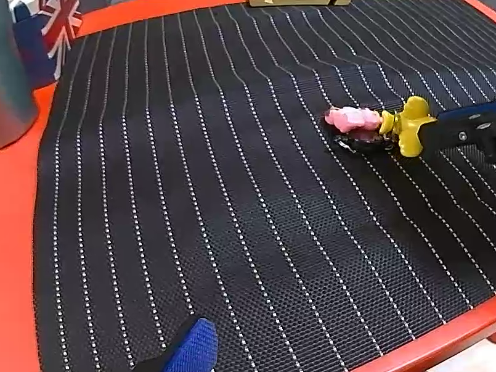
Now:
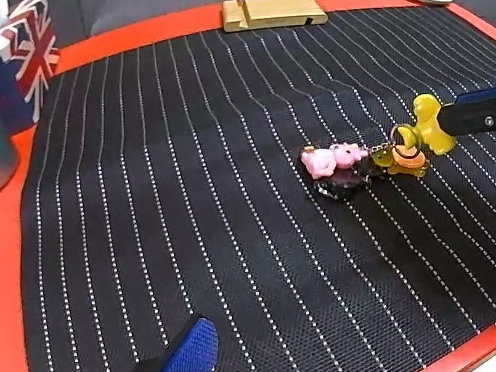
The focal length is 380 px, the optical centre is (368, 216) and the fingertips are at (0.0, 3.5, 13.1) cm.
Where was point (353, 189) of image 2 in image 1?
[375, 148]
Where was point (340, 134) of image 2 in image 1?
[363, 103]
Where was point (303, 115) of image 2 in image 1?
[329, 83]
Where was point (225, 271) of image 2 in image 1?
[250, 224]
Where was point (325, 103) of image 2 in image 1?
[349, 75]
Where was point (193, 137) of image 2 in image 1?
[221, 98]
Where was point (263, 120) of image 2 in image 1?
[290, 86]
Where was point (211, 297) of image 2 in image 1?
[235, 249]
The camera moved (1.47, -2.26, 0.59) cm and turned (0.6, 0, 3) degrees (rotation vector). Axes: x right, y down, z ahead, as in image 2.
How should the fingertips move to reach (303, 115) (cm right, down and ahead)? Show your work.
In image 1: (329, 83)
Lens distortion: too large to triangulate
Depth by eye ≈ 29.8 cm
Right of the camera ≈ -5.3 cm
Down from the camera ≈ -8.2 cm
From the fingertips = (right, down, depth) - fingertips = (-5.3, -8.2, 29.8) - (0.0, 3.5, 13.1) = (-5.3, -11.7, 16.7) cm
Between the fingers? no
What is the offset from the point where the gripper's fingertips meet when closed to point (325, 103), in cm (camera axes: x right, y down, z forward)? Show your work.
In image 1: (349, 75)
Lens distortion: too large to triangulate
Depth by eye ≈ 30.7 cm
Right of the camera ≈ -3.6 cm
Down from the camera ≈ -9.4 cm
From the fingertips = (right, down, depth) - fingertips = (-3.6, -9.4, 30.7) - (0.0, 3.5, 13.1) = (-3.6, -12.9, 17.6) cm
Between the fingers? no
